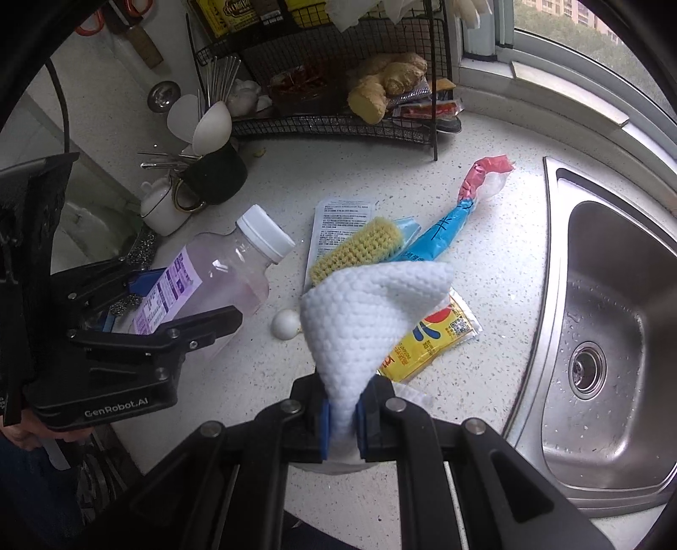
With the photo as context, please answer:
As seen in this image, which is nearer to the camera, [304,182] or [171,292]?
[171,292]

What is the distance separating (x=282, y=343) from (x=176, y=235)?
0.278 metres

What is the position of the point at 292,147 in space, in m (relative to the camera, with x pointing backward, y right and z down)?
(-0.339, -0.072, -0.212)

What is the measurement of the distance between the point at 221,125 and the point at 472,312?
34.1 centimetres

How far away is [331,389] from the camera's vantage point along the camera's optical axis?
0.088 metres

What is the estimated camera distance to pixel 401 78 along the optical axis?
0.235 metres

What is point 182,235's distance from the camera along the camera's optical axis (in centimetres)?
34.2

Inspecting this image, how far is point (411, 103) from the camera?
24.6 centimetres

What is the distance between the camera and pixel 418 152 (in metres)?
0.278

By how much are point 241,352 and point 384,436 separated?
0.654ft

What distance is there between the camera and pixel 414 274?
9.7 cm

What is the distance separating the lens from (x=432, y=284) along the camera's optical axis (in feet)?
0.317

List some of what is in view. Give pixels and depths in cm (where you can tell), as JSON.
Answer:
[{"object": "yellow scrub brush", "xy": [360, 250]}, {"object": "printed packet", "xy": [338, 220], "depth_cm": 26.2}, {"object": "wrapper", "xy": [460, 211], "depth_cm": 21.8}, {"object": "sink", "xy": [613, 338]}, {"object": "bottle", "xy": [211, 279]}, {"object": "paper towel", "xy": [368, 313], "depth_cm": 9.4}]

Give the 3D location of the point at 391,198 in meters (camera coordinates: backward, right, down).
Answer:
(-0.265, 0.055, -0.098)

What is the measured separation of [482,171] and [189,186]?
39.7cm

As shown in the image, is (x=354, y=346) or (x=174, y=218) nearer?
(x=354, y=346)

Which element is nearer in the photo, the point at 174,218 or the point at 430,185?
the point at 430,185

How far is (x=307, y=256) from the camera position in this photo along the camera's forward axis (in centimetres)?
25.8
